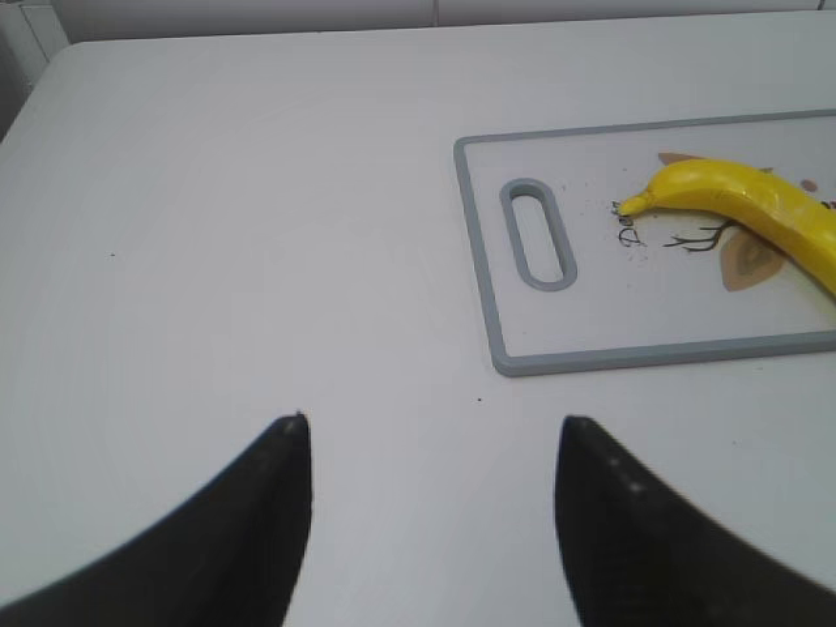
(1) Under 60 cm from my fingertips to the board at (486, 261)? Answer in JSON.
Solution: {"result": true}
